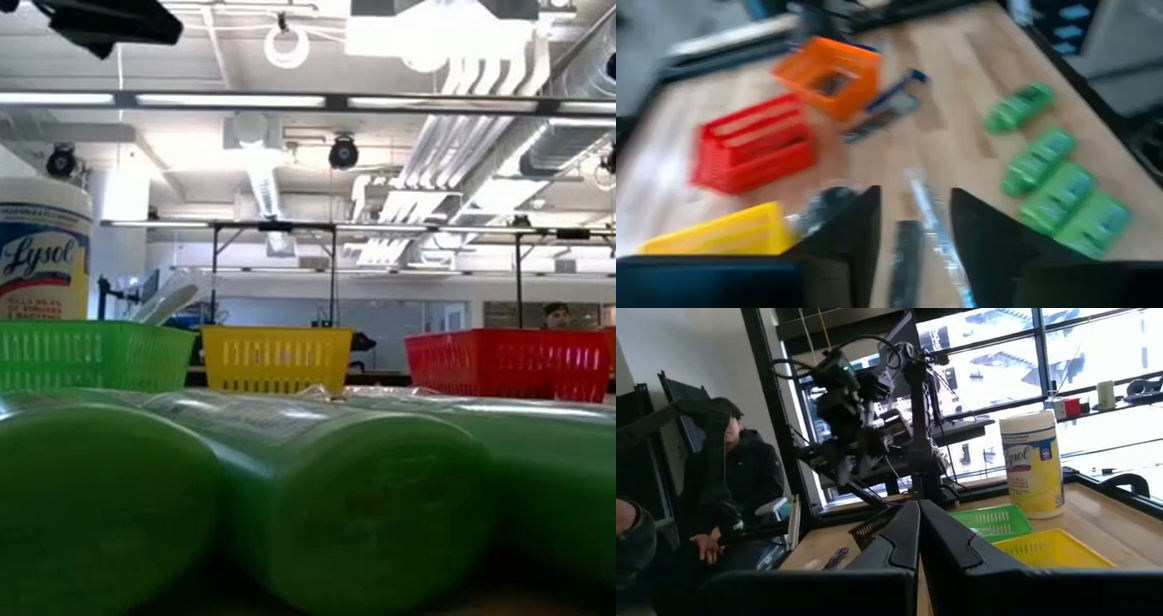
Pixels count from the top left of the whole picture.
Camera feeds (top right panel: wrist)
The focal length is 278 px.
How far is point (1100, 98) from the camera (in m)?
0.39
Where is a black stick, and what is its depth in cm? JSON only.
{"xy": [906, 260], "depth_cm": 29.8}
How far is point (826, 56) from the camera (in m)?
0.53
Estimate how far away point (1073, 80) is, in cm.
42.0
